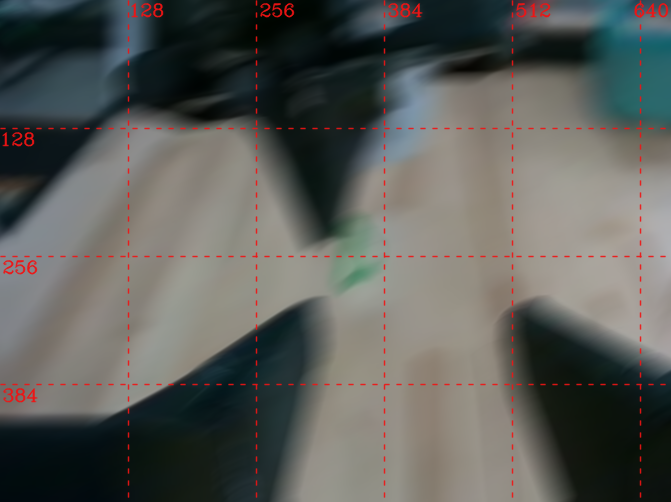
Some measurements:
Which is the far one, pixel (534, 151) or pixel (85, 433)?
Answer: pixel (534, 151)
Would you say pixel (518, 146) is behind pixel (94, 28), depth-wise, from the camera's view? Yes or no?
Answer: no
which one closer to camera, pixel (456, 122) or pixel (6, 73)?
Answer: pixel (456, 122)
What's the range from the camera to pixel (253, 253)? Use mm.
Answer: 346 mm
